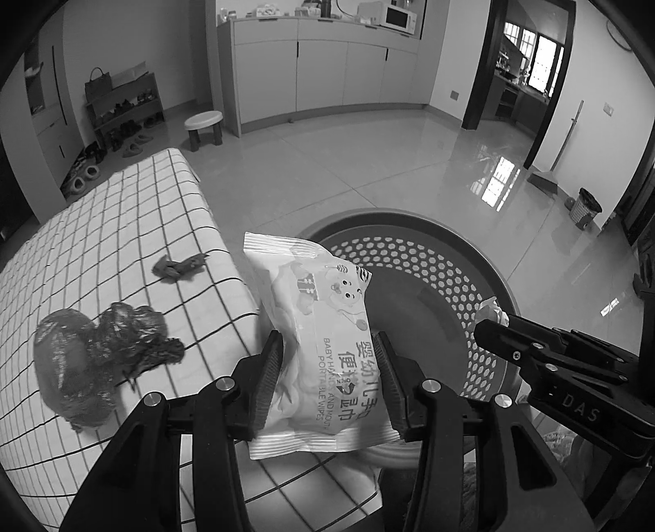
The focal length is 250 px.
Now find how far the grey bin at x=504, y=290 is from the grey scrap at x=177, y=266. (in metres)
~0.357 m
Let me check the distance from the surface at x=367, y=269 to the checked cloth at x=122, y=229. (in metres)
~0.371 m
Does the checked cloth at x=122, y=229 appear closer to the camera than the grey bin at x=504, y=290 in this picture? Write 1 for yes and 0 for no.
0
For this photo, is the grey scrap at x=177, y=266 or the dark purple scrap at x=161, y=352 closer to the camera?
The dark purple scrap
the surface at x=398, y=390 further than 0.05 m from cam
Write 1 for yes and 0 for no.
1
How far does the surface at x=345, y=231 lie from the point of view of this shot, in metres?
~0.277 m
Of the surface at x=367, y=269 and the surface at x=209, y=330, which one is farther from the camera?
The surface at x=367, y=269
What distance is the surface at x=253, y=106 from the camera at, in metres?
~1.308 m
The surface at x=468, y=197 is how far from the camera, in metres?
~1.159 m
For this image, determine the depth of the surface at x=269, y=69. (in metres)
~1.146 m
